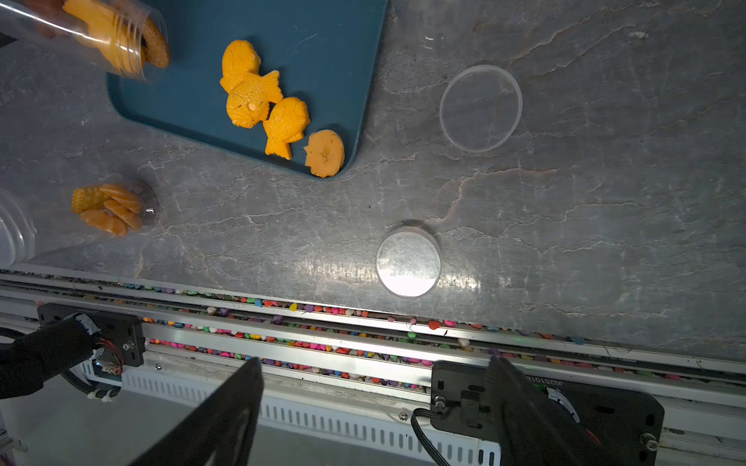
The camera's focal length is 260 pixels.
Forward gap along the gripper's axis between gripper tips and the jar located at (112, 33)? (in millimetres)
Around 214 mm.

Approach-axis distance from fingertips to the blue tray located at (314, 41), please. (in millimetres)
Around 234 mm.

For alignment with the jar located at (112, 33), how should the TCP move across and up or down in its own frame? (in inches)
9.3 in to the left, then 5.0 in up.

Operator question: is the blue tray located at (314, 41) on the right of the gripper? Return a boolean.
False

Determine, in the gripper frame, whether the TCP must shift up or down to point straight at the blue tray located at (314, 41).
Up.

